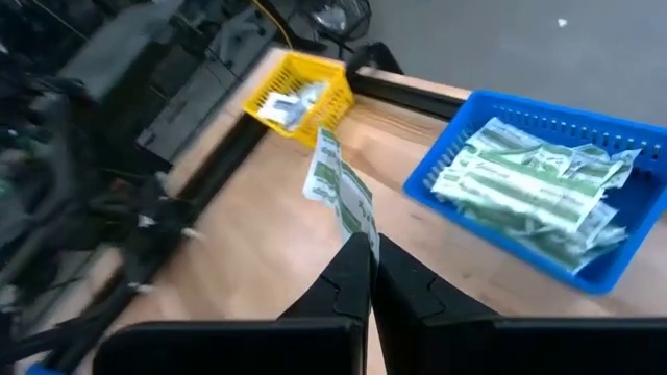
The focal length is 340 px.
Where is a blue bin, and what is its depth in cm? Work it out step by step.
Location: (568, 126)
Endpoints: (504, 249), (581, 111)
Span in the image = √((581 - 504)² + (249 - 111)²) = 158 px
True span ≈ 11.2 cm
Depth = focal length · true span / span in the image = 340 · 11.2 / 158 = 24.1 cm
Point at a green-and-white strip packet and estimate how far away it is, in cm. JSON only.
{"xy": [346, 188], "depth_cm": 13.4}
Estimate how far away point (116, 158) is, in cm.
76.6
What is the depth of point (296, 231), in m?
0.408
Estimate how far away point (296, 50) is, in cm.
242.1
